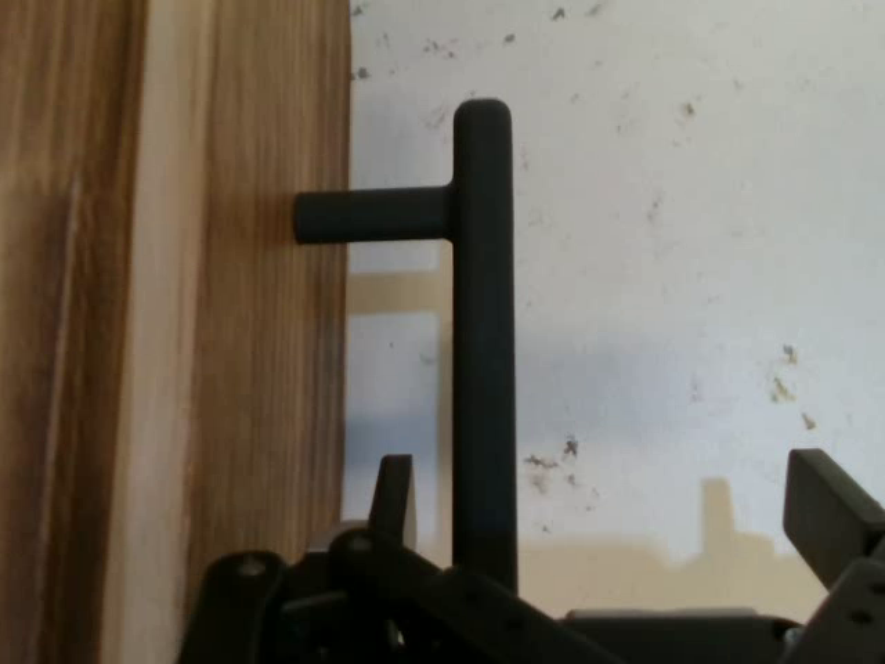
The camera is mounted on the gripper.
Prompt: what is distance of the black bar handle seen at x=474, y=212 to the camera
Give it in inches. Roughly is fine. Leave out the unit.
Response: 8

